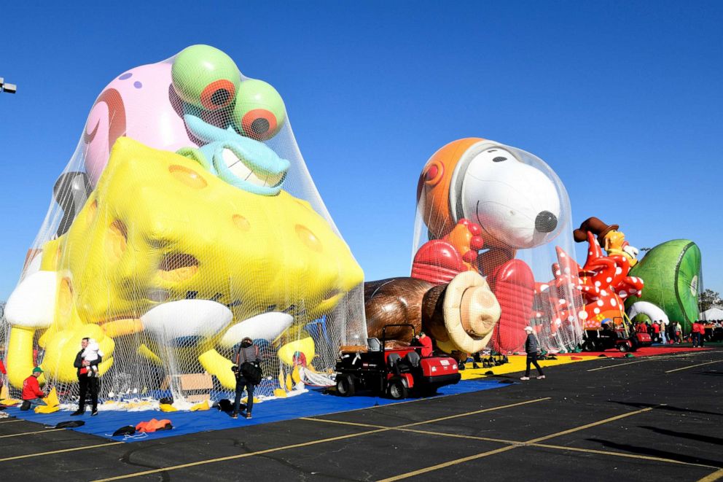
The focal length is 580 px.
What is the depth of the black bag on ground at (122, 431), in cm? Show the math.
Endpoints: (112, 433), (136, 431)
Actual size ≈ 32.4 cm
Size in the image = √((136 − 112)² + (433 − 431)²) = 24 px
Depth = focal length × actual size / size in the image = 580 × 32.4 / 24 = 783.0 cm
